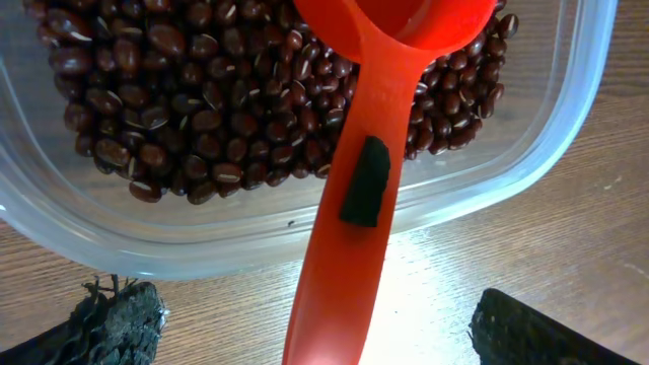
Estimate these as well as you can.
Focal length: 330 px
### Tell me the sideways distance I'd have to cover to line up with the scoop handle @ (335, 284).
It comes to 0.3 cm to the right.

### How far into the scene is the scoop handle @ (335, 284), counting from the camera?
I'd say 7.0 cm.

